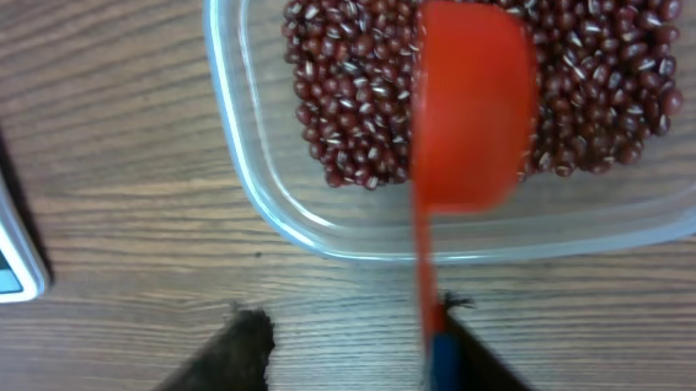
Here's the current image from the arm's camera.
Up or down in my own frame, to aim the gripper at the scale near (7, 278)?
Down

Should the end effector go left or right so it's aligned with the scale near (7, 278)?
Left

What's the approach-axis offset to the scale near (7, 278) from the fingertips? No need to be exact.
~12cm

